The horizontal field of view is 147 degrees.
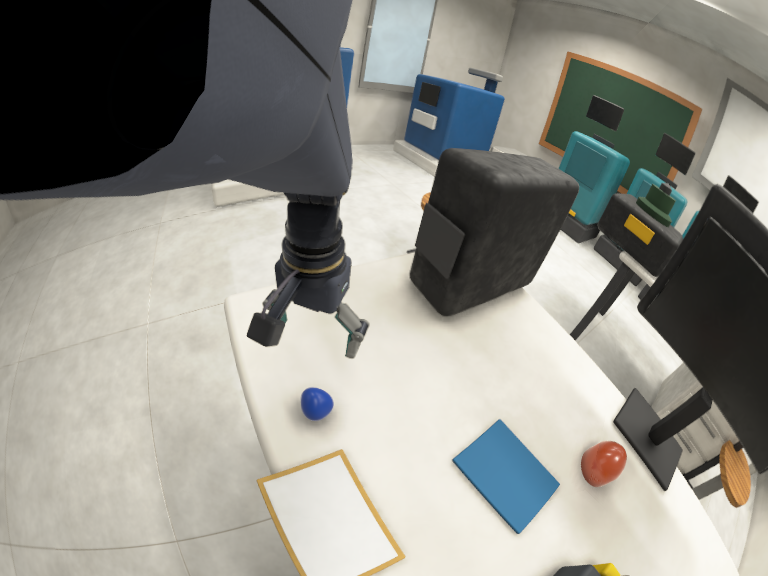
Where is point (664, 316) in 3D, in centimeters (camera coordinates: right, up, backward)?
(61.9, -6.3, -45.1)

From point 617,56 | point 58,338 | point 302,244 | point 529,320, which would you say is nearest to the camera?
point 302,244

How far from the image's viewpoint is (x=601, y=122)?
7.263 ft

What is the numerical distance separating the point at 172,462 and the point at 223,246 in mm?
1522

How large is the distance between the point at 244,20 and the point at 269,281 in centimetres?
190.5

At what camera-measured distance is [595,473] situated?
0.419 metres

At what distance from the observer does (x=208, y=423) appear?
1.074 meters

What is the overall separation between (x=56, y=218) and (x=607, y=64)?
290.14 inches

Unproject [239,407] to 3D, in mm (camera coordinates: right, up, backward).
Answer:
(-653, -540, -1168)

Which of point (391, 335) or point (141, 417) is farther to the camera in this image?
point (141, 417)

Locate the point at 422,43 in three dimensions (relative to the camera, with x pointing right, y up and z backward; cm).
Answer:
(55.0, 349.5, -324.7)

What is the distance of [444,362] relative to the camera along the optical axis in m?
0.635

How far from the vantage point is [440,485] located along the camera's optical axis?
43.4 cm

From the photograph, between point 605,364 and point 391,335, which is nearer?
point 391,335

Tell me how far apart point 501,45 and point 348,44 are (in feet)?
9.615

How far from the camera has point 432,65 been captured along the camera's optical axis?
3.685m

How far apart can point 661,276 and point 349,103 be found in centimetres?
420.8

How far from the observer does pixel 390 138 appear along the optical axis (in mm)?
4329

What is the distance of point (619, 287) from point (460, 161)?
2.193 meters

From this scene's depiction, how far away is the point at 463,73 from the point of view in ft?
13.086

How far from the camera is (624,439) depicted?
50.8cm

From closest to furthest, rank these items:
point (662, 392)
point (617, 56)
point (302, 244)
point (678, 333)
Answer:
point (302, 244)
point (678, 333)
point (662, 392)
point (617, 56)

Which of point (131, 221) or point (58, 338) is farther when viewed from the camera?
point (131, 221)
